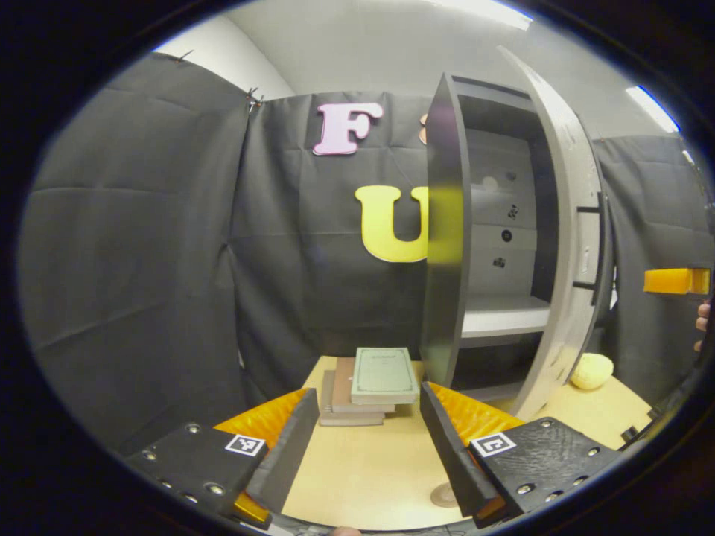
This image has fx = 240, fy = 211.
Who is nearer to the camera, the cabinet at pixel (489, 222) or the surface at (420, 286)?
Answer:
cabinet at pixel (489, 222)
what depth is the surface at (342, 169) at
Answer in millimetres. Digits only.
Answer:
853
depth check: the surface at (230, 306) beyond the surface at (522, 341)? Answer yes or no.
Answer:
Yes.
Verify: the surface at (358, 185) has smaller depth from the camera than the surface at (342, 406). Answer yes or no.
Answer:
No.
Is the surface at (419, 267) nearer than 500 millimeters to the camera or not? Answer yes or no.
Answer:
No.
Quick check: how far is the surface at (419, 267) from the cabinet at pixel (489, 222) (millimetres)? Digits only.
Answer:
312
